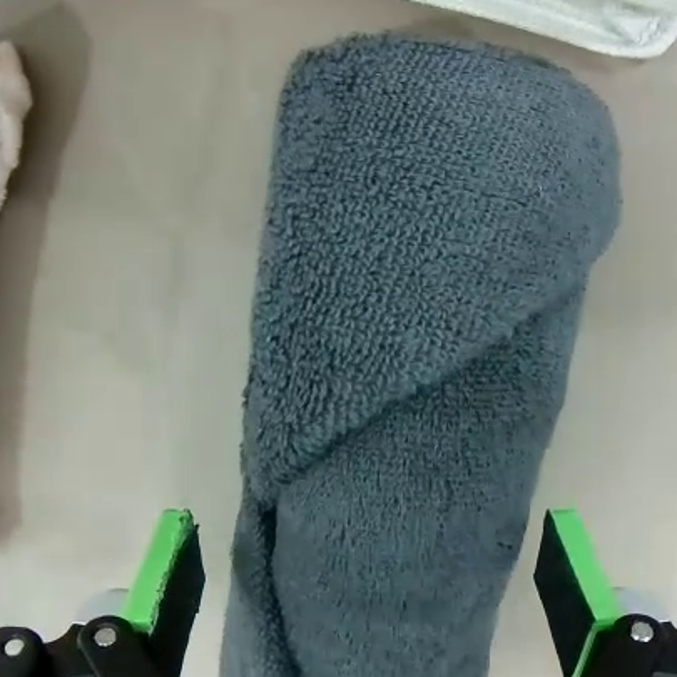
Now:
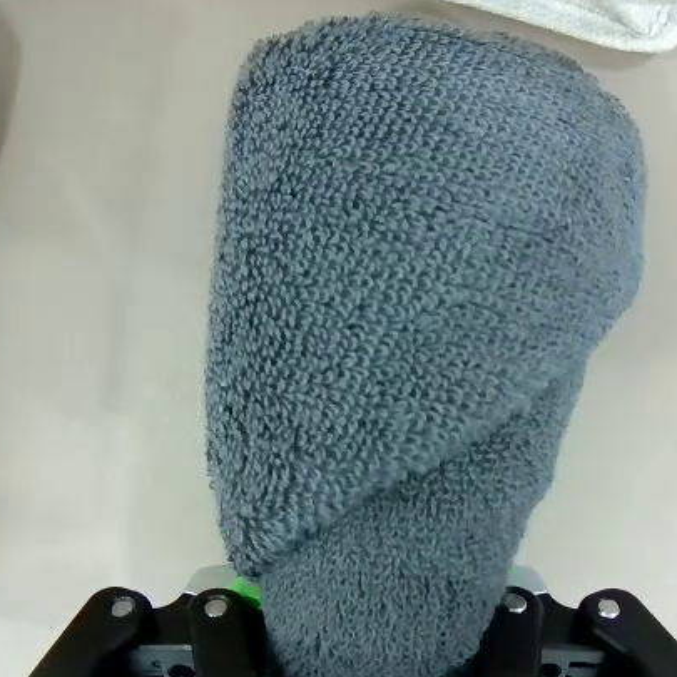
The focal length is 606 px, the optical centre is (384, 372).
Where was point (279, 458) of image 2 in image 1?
[319, 375]
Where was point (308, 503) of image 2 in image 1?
[342, 409]
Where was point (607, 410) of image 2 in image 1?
[604, 373]
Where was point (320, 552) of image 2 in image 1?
[347, 455]
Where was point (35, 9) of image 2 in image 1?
[105, 11]
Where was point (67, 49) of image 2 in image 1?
[135, 47]
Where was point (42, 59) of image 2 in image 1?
[112, 55]
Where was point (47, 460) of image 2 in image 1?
[100, 411]
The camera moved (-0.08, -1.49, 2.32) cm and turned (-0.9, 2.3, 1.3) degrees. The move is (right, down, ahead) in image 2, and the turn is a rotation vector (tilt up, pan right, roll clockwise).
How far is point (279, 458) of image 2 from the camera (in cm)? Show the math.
Match in image 1: (319, 375)
Lens distortion: small
Without the rotation = (319, 375) rotated by (0.9, -2.3, -1.3) degrees = (294, 367)
Parallax in y = 367 − 458 = -91 px
Pixels from centre = 367 − 372 = -5 px
Depth = (focal length × move down − pixels from centre × move ahead) ÷ parallax = (606 × (-1.49) − (-5) × 2.32) ÷ (-91) = (-902.94 − (-11.6)) ÷ (-91) = -891.34 ÷ (-91) = 9.8 cm
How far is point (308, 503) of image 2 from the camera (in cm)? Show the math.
Match in image 1: (342, 409)
Lens distortion: small
Without the rotation = (342, 409) rotated by (0.9, -2.3, -1.3) degrees = (318, 401)
Parallax in y = 401 − 503 = -102 px
Pixels from centre = 401 − 372 = 29 px
Depth = (focal length × move down − pixels from centre × move ahead) ÷ parallax = (606 × (-1.49) − 29 × 2.32) ÷ (-102) = (-902.94 − 67.28) ÷ (-102) = -970.22 ÷ (-102) = 9.5 cm
